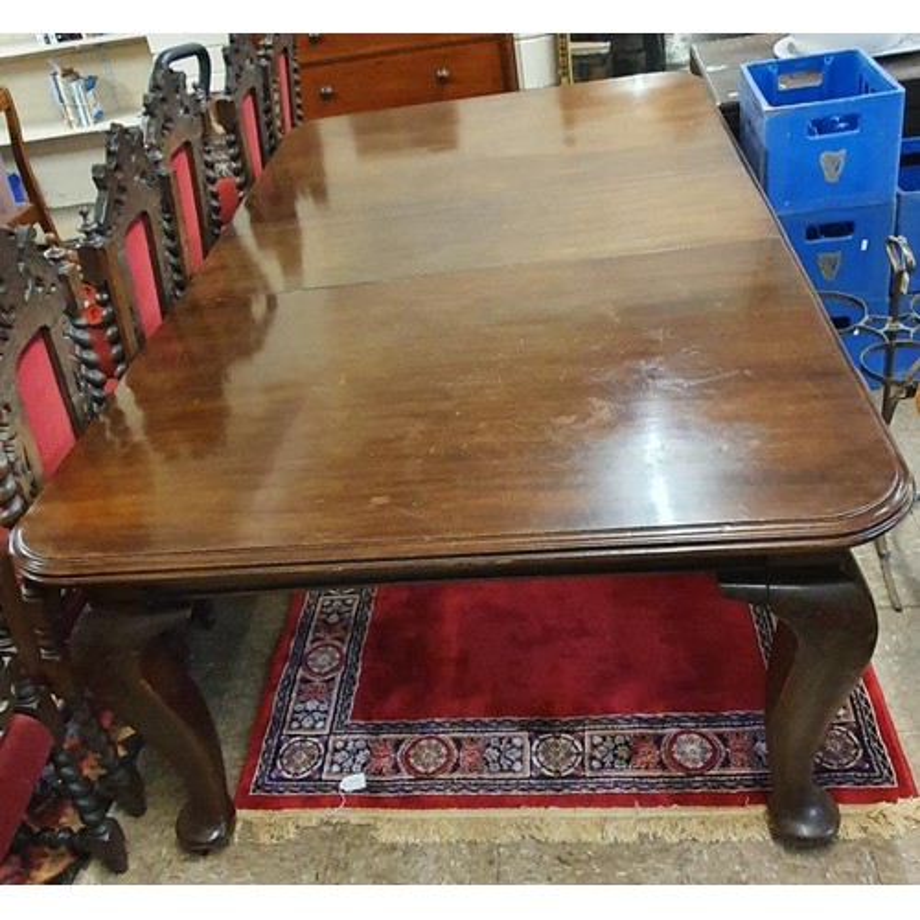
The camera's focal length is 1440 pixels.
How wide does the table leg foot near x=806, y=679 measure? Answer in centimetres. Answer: My estimate is 14.7 centimetres.
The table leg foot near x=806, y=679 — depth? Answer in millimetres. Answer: 2427 millimetres, roughly.
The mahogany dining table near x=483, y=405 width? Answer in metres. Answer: I'd say 1.421 metres.
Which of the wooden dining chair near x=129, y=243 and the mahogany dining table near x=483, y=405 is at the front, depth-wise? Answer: The mahogany dining table is in front.
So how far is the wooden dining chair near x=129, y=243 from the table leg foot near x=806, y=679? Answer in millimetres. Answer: It's about 1646 millimetres.
